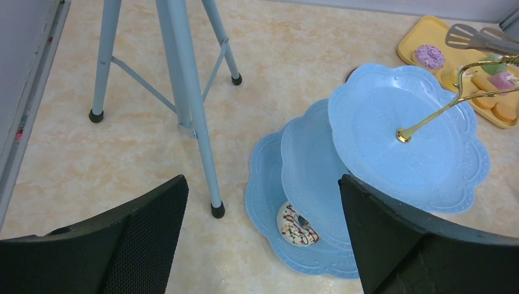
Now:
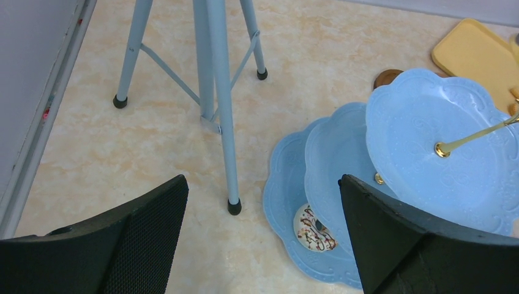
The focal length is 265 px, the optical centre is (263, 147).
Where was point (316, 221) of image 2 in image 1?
[299, 216]
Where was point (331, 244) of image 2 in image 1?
[314, 237]
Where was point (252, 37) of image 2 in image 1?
[222, 44]
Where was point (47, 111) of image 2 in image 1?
[20, 131]
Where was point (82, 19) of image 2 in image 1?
[53, 37]
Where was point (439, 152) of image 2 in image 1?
[401, 138]
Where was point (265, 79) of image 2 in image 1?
[240, 84]
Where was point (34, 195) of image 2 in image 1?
[11, 217]
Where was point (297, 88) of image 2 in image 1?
[271, 91]
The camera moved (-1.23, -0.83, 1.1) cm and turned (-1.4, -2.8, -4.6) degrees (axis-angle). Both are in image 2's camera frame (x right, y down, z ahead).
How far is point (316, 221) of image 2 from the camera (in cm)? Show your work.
Match in image 1: (299, 216)
Lens distortion: small
Without the rotation = (299, 216) rotated by (1.4, 2.8, 4.6) degrees = (307, 213)
Parallax in x = 307 − 316 = -9 px, too small to triangulate
Depth by eye ≈ 36.8 cm
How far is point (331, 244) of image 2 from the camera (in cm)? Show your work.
Match in image 1: (314, 237)
Lens distortion: small
Without the rotation = (314, 237) rotated by (1.4, 2.8, 4.6) degrees = (320, 235)
Parallax in x = 320 − 331 = -11 px
Pixels from centre = 320 − 263 = 57 px
Depth = (focal length × move right − pixels from centre × move ahead) / parallax = (265 × (-1.23) − 57 × 1.1) / (-11) = (-325.95 − 62.7) / (-11) = -388.65 / (-11) = 35.3 cm
